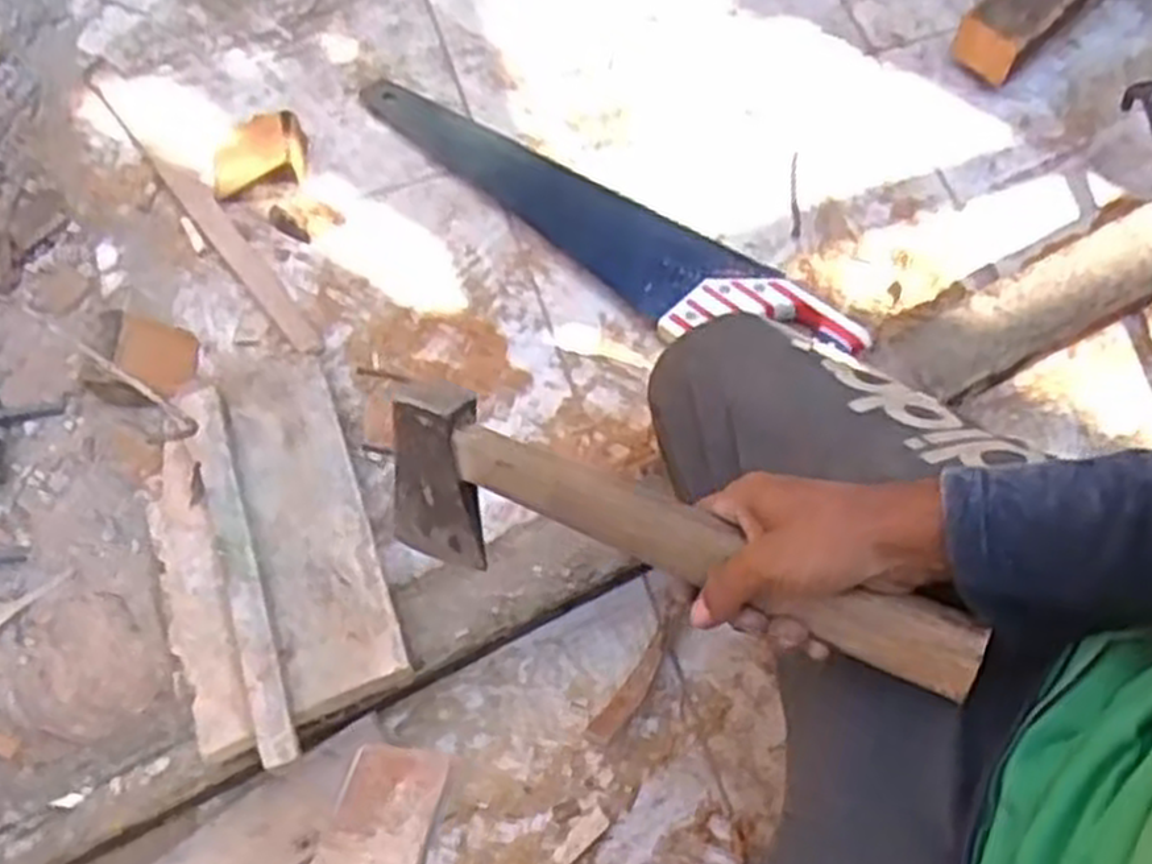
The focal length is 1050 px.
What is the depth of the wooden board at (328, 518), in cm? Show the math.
Edges: (275, 356), (356, 711)
Real size ≈ 28.9 cm
Apparent size = √((356 - 275)² + (711 - 356)²) = 364 px
Depth = focal length × real size / apparent size = 1050 × 28.9 / 364 = 83.4 cm
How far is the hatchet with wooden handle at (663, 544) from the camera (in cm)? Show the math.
Edges: (391, 453), (964, 702)
Real size ≈ 33.1 cm
Apparent size = √((964 - 391)² + (702 - 453)²) = 625 px
Depth = focal length × real size / apparent size = 1050 × 33.1 / 625 = 55.6 cm
